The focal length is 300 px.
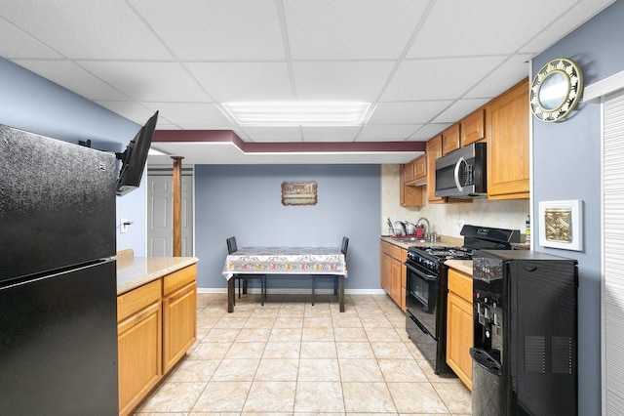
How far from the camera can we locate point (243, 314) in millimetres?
4008

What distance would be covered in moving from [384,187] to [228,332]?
326 cm

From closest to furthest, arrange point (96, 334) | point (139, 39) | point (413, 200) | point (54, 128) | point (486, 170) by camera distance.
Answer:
point (96, 334) → point (139, 39) → point (54, 128) → point (486, 170) → point (413, 200)

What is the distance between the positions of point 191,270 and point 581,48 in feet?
10.1

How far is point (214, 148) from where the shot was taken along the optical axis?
3.71 m

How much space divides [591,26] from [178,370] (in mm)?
3571

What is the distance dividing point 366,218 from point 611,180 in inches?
149

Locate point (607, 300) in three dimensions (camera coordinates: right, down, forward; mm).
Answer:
(1348, 420, 1357)

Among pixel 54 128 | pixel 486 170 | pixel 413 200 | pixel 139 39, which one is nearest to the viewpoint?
pixel 139 39

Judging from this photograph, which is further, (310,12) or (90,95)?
(90,95)

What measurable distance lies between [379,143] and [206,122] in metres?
2.22

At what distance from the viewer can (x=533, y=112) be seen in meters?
1.79

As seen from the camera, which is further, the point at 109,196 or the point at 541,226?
the point at 541,226

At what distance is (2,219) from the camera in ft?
2.95

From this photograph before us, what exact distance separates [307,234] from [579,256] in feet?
12.7

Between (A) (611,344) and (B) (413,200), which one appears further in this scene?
(B) (413,200)

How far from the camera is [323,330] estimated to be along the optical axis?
345cm

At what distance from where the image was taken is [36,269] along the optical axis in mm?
1011

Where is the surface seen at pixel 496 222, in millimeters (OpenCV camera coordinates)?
(1889, 145, 3047)

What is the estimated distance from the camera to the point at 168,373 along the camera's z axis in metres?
2.50

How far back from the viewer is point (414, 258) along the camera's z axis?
3107 mm

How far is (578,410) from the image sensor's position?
4.94 ft

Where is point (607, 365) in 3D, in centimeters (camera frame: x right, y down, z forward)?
(135, 72, 136)
